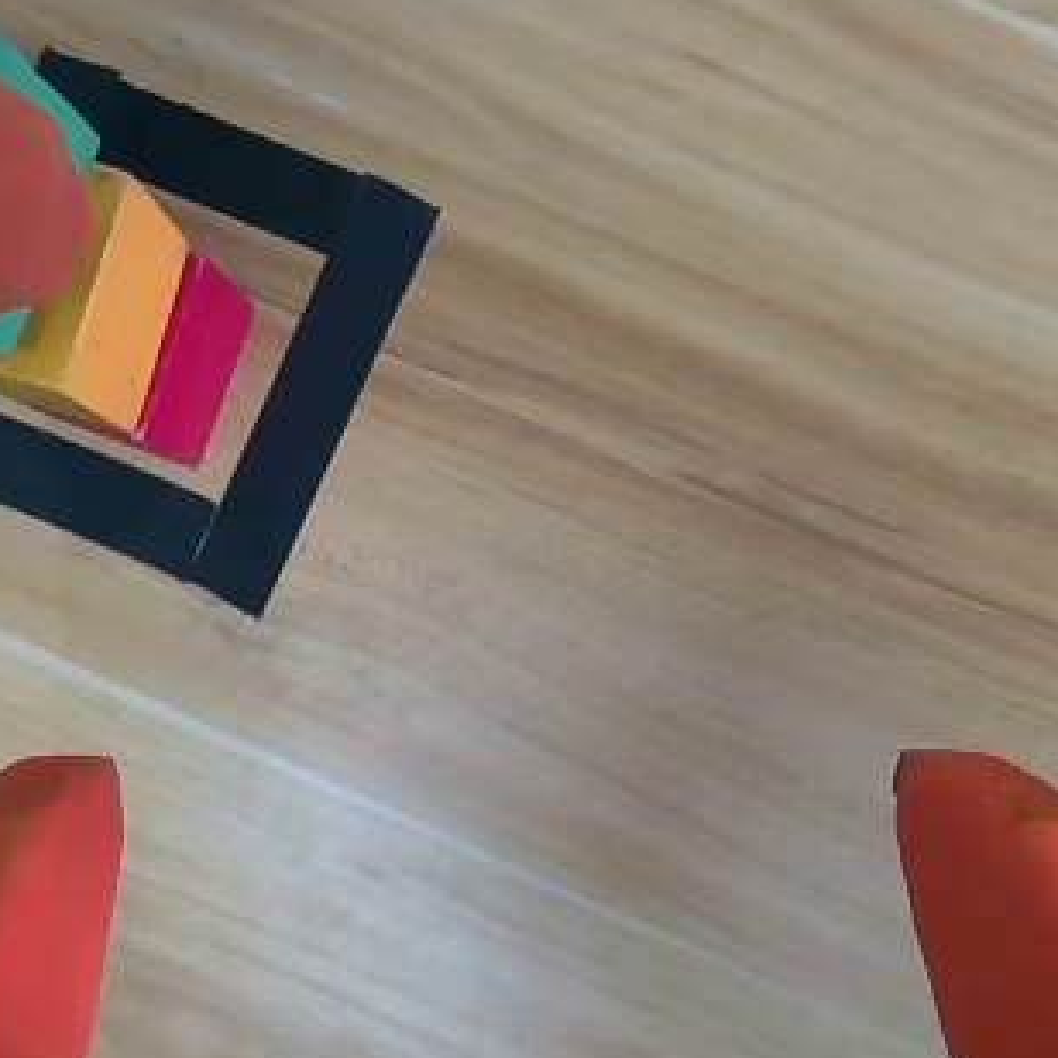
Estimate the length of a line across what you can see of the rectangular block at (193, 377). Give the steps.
Physical size: about 4.1 cm
Edges: (169, 459), (225, 275)
Size in the image = sqrt((225 - 169)^2 + (459 - 275)^2) = 192 px
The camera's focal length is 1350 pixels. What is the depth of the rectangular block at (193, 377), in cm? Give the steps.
Depth = focal length * physical size / size in the image = 1350 * 4.1 / 192 = 28.8 cm
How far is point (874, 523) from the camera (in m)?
0.300
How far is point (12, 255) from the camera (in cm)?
18.1
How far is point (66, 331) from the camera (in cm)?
23.0
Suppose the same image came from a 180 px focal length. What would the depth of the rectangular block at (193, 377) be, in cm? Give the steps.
Depth = focal length * physical size / size in the image = 180 * 4.1 / 192 = 3.8 cm
